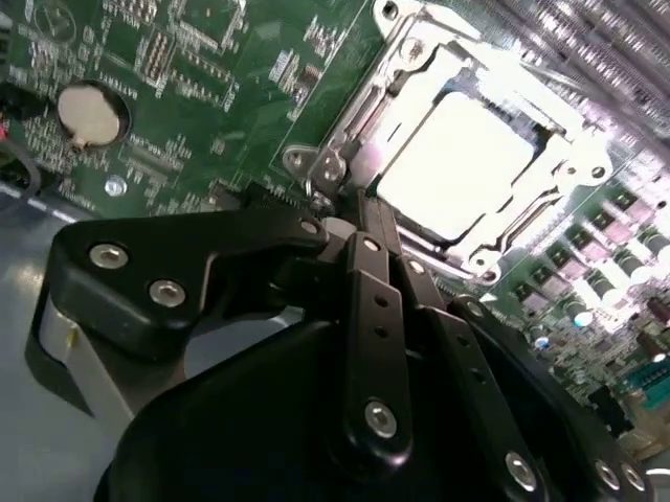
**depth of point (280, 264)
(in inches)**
4.2 in

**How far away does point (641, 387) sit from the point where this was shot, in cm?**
20.4 cm

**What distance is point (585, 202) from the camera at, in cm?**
15.7 cm

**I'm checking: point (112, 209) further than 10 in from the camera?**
no

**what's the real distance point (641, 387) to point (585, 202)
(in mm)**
114 mm

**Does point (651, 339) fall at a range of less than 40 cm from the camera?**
yes

